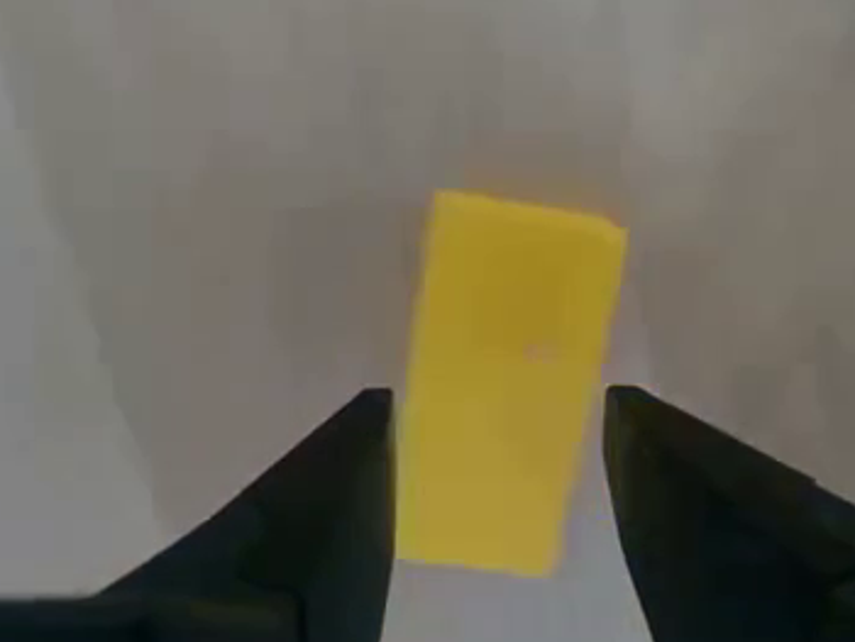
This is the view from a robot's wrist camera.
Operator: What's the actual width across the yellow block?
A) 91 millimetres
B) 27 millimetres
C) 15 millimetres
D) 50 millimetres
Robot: B) 27 millimetres
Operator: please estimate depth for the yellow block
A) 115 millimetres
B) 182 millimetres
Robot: A) 115 millimetres
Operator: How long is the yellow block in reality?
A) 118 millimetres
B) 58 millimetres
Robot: B) 58 millimetres
